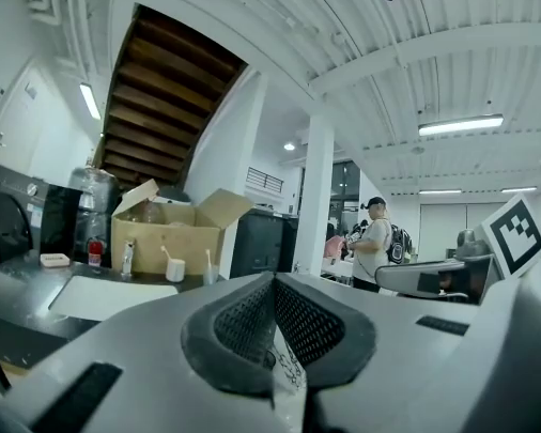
From this vantage point, how far off is the point at (339, 50)? Reply in plain English.
Answer:
1.01 m from the camera.
Which lies at a shorter distance from the camera: the point at (225, 101) or the point at (152, 240)? Reply in plain English.
Answer:
The point at (152, 240) is closer.
Depth ordering question: the point at (308, 67) in front of the point at (381, 111) relative to the camera? True or false?
Answer:
True.
does the point at (153, 110) exceed 3 m in distance from the camera
True or false?
Answer:
False.
the depth at the point at (163, 168)? Reply in plain English.
Answer:
It's roughly 2.21 m from the lens.
Please give distance of the point at (339, 50) from the point at (308, 67). Reply in plain English.
Answer:
Roughly 0.42 m in a straight line.
